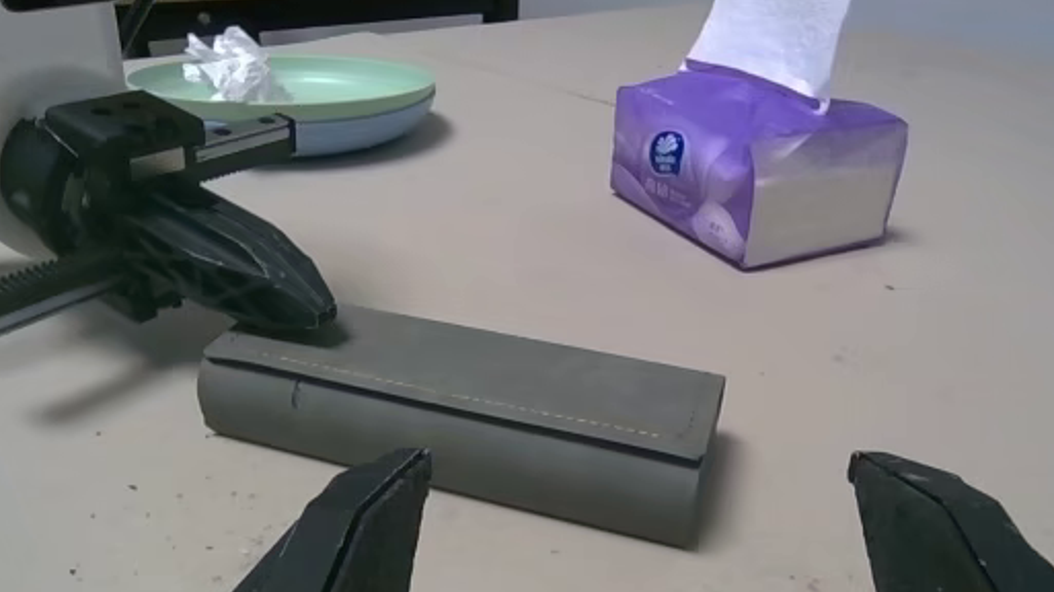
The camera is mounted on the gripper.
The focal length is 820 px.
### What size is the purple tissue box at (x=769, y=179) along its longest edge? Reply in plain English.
From one end to the other, the purple tissue box at (x=769, y=179) is roughly 14.4 cm.

